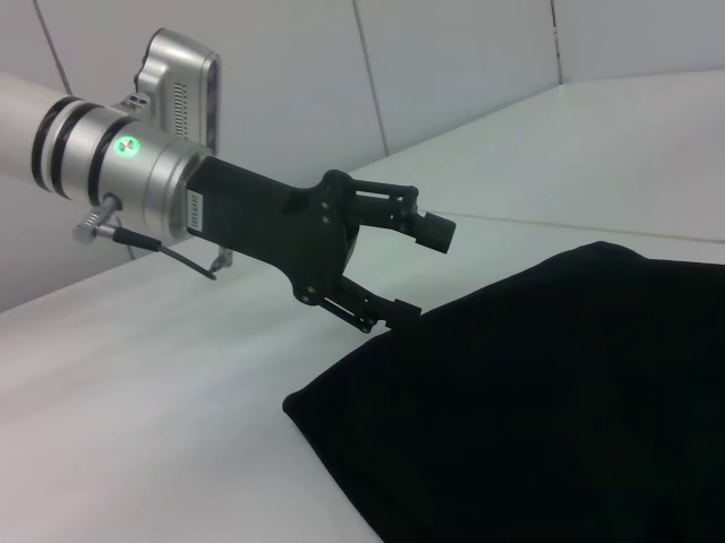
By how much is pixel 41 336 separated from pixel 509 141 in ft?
2.026

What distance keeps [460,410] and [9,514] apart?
0.247 m

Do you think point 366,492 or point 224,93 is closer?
point 366,492

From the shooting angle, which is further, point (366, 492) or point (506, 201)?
point (506, 201)

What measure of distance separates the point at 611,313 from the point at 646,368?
0.060 meters

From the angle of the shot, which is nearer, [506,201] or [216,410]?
[216,410]

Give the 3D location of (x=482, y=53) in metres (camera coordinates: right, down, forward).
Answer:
(0.181, -0.354, 1.112)

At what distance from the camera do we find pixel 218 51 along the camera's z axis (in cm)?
87.0

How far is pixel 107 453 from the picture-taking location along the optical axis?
0.405m

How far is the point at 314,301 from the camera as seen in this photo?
15.00 inches

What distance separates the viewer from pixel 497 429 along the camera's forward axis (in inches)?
13.17

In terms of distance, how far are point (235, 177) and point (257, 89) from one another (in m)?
0.586

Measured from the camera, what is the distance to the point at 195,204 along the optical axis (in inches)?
14.21

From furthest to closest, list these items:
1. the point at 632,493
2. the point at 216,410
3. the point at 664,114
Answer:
the point at 664,114, the point at 216,410, the point at 632,493

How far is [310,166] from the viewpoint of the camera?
3.212 ft

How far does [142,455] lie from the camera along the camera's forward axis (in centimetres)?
39.3

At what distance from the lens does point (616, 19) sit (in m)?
1.104

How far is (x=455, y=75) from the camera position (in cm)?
109.1

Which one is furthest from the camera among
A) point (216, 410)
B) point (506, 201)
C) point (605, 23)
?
point (605, 23)

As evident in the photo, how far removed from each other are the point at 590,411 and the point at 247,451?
7.04 inches

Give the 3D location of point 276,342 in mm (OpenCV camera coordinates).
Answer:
(-67, 50, 493)

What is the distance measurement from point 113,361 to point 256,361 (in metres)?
0.133

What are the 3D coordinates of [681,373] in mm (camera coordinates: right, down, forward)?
(154, 50, 342)
